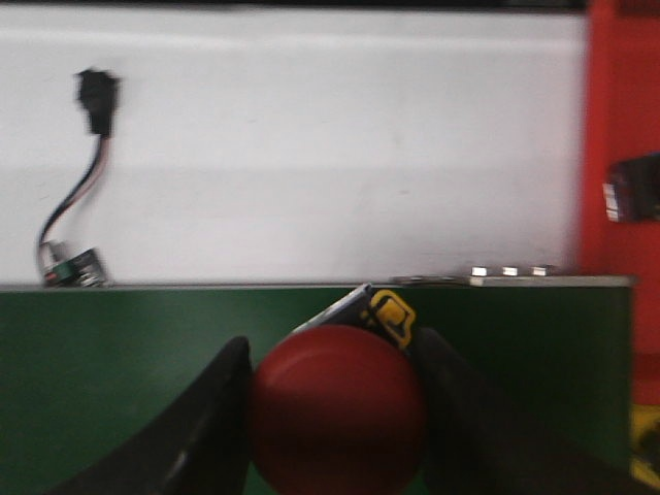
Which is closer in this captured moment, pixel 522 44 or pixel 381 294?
pixel 381 294

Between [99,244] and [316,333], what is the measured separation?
26.3 centimetres

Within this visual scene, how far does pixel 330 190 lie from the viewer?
318 millimetres

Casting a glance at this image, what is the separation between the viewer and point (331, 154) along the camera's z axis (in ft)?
1.051

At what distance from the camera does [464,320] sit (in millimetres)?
240

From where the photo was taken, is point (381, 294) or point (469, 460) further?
point (381, 294)

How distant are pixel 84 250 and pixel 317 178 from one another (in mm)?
152

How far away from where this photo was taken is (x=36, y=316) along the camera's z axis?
0.249m

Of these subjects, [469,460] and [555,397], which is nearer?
[469,460]

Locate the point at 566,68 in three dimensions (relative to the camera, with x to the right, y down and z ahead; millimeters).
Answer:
(149, -104, 318)

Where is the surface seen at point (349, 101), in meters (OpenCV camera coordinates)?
(0.014, -0.085, 0.323)

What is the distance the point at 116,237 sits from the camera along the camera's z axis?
1.050 ft

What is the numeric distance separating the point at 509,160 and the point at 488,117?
0.099ft

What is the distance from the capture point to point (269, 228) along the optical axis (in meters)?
0.318

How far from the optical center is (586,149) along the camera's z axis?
283mm

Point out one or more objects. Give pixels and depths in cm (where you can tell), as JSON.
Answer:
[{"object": "red button", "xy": [336, 409], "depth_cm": 9.0}, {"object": "red tray", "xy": [620, 134], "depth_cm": 30.9}, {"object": "cable", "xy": [93, 91]}]

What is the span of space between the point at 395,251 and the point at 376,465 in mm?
229

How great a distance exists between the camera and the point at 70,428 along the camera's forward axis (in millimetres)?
244
